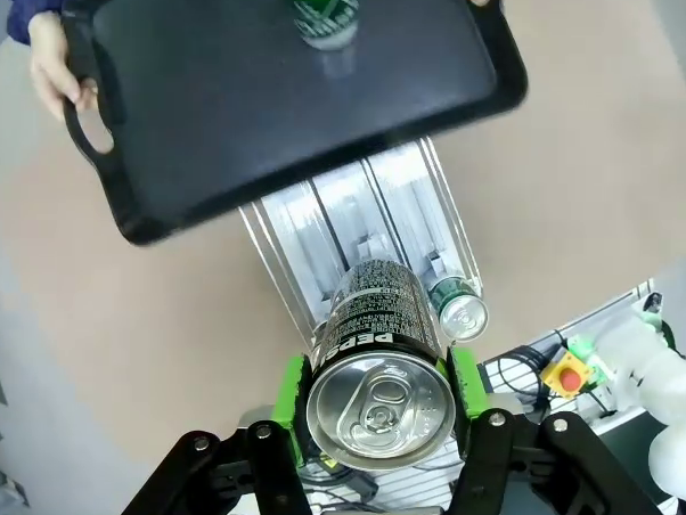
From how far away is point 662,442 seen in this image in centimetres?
41.4

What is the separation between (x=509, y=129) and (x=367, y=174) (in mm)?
202

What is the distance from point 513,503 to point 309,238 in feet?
2.327

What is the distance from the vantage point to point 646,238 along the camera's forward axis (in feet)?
1.711

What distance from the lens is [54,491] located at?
6.948ft

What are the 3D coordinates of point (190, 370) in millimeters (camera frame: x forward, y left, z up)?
(609, 242, -179)

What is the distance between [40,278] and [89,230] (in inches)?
6.29

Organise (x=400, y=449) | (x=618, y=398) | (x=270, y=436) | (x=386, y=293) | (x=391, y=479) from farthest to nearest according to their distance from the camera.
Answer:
1. (x=391, y=479)
2. (x=618, y=398)
3. (x=386, y=293)
4. (x=400, y=449)
5. (x=270, y=436)

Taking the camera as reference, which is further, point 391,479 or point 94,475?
point 94,475

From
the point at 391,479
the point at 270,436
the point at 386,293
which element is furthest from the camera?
the point at 391,479

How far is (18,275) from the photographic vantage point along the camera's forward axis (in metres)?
0.594

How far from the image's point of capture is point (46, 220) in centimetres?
56.5

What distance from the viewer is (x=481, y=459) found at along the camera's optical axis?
0.093m

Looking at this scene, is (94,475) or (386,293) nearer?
(386,293)

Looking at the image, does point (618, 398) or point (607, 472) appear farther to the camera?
point (618, 398)

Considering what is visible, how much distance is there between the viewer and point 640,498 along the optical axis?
70 millimetres

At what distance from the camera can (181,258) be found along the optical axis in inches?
22.25

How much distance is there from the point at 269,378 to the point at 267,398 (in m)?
0.037

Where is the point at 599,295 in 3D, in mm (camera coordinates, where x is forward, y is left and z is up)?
(546, -393, -58)

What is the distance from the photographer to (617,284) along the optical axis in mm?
541

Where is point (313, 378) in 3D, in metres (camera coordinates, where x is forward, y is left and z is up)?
(0.148, 0.011, -0.045)

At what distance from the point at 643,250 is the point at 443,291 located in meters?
0.371

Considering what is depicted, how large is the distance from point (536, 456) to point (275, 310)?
50.2cm
